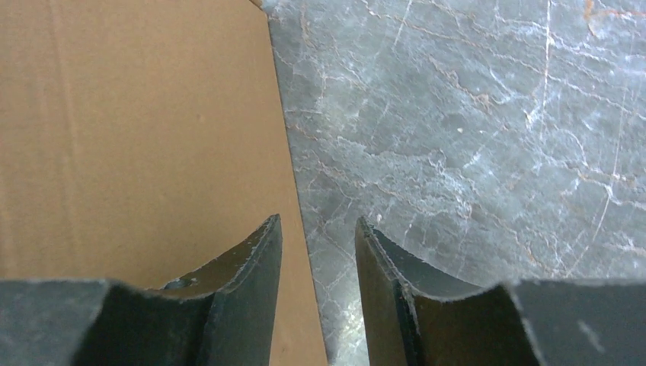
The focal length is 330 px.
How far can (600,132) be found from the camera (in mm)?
182

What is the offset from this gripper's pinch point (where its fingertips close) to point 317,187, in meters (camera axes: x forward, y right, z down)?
(0.078, -0.001, -0.014)

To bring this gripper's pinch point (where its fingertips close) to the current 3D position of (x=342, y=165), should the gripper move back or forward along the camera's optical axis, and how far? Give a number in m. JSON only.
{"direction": "forward", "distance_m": 0.072}

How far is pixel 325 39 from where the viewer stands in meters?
0.223

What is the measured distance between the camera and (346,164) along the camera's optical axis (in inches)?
8.71

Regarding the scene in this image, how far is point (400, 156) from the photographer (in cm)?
21.2

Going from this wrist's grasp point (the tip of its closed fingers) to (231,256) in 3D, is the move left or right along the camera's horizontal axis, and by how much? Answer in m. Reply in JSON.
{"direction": "left", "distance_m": 0.024}

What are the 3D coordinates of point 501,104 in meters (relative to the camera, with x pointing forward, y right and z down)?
(0.195, 0.108, -0.047)

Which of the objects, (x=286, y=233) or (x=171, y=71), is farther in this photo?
(x=286, y=233)

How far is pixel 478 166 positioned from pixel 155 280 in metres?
0.181

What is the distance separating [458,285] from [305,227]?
0.163 m

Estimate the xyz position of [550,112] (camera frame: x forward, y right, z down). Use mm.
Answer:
(188, 132, -41)

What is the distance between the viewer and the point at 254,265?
3.46 inches

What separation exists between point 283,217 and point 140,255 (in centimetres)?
11.3

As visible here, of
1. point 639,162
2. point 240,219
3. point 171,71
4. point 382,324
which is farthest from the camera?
point 639,162

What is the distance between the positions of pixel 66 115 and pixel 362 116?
16.6 cm

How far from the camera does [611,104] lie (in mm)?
181

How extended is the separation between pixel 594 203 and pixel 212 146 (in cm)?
20.6

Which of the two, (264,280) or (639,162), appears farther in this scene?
(639,162)

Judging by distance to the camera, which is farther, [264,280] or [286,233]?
[286,233]

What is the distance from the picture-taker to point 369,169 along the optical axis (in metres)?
0.217

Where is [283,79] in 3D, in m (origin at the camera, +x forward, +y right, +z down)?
(0.232, -0.027, -0.074)

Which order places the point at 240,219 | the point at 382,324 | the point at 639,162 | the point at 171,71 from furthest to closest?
the point at 639,162, the point at 240,219, the point at 171,71, the point at 382,324

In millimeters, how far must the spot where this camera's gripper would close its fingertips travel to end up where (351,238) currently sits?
78

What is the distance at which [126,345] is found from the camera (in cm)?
3.6

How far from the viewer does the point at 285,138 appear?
0.745 feet

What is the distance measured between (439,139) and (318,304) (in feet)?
0.449
